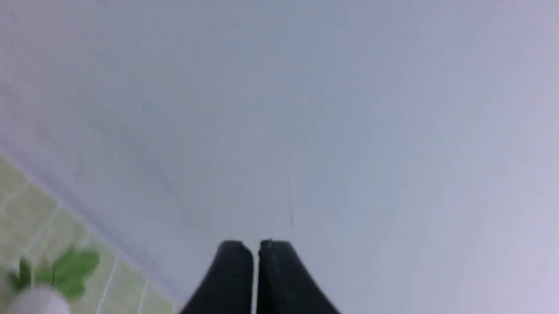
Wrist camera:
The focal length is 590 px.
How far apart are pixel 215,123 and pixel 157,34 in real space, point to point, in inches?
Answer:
5.2 in
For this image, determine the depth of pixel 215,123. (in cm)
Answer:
75.6 cm
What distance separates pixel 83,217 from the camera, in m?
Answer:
0.767 m
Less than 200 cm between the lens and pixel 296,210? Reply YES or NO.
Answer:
YES
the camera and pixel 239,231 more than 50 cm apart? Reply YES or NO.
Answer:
YES
